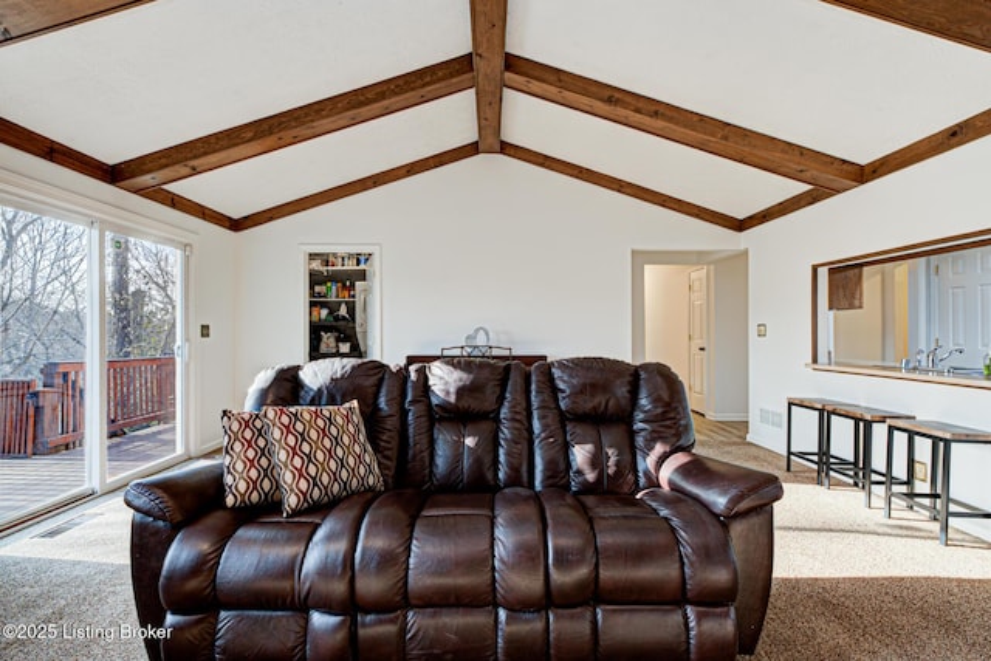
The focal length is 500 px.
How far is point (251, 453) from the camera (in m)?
1.964
